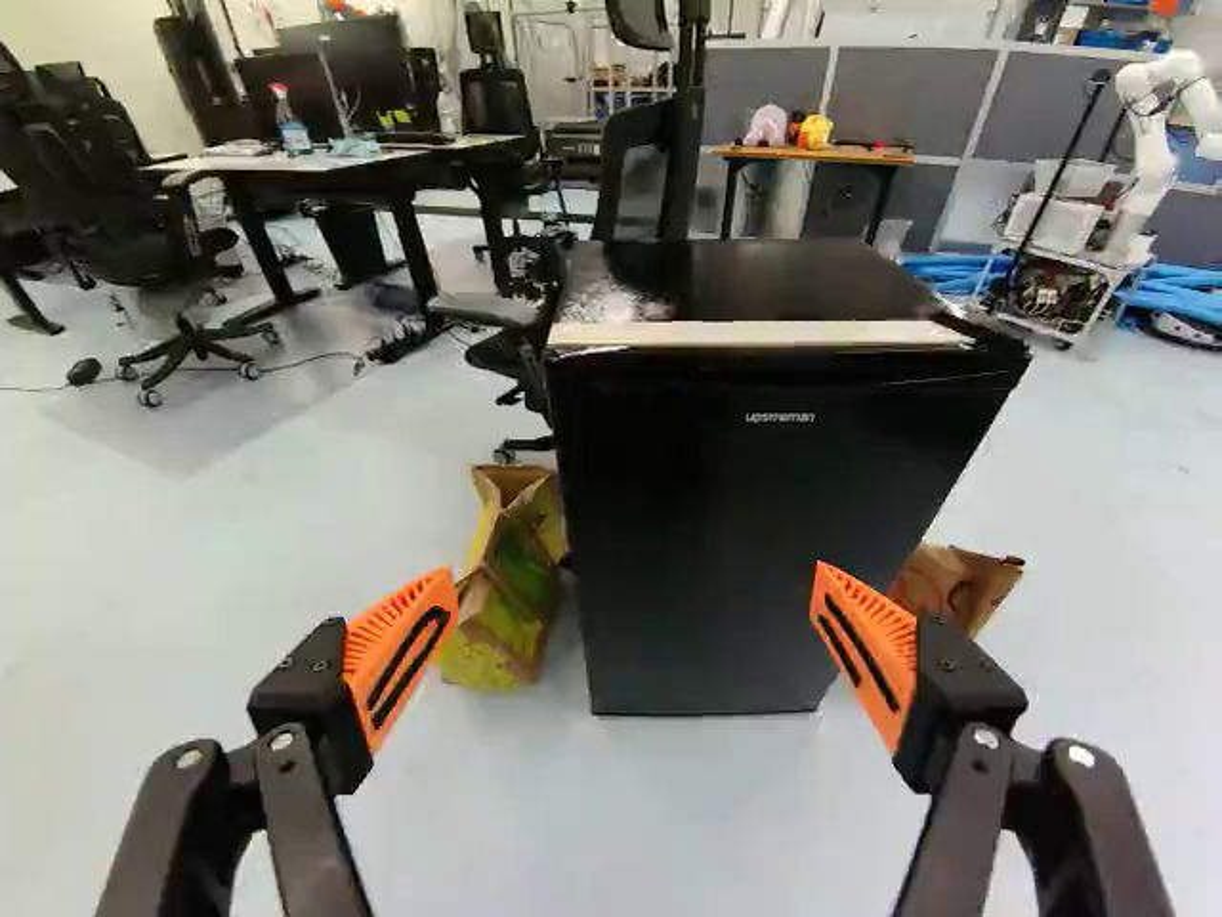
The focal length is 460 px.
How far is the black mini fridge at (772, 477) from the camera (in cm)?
51.9
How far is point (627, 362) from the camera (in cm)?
42.7
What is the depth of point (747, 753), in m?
0.866
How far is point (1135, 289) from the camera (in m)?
2.194
